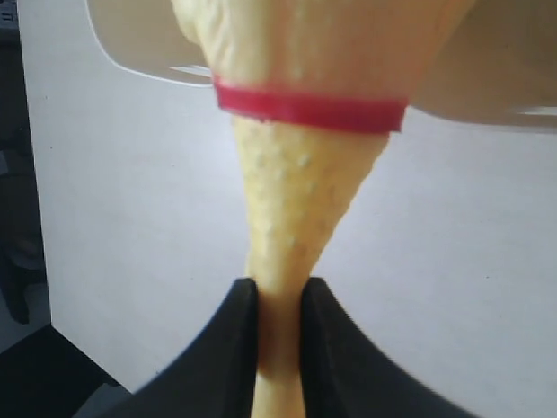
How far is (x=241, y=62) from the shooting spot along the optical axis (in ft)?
0.268

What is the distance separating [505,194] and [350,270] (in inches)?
5.41

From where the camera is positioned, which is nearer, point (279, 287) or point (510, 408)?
point (279, 287)

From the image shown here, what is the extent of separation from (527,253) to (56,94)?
0.689 metres

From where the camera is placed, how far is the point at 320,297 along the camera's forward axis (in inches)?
4.05

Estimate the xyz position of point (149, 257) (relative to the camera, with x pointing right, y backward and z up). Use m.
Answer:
(-0.172, -0.596, -0.065)

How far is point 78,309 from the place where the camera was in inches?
31.34

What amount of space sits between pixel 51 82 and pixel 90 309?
37.7 centimetres

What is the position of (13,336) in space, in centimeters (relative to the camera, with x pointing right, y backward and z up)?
(-86.4, -147.5, -41.5)

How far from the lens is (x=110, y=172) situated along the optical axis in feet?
2.046

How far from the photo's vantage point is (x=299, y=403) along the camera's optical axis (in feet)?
0.391

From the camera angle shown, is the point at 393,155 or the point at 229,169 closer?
the point at 393,155

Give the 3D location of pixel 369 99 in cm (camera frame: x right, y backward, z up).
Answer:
(1.7, -8.3, 2.1)

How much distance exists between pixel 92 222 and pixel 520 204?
0.607m

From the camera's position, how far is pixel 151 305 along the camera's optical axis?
0.616m

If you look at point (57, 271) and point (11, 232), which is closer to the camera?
point (57, 271)

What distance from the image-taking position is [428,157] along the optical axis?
30.7cm

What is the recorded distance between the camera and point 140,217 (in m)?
0.593

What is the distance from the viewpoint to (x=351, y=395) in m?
0.067

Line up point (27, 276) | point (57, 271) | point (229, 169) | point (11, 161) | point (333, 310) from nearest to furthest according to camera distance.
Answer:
point (333, 310) → point (229, 169) → point (57, 271) → point (27, 276) → point (11, 161)

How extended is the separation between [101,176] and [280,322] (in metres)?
0.605

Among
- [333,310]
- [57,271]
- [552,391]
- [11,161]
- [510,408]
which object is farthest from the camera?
[11,161]

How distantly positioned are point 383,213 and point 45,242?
2.389 feet
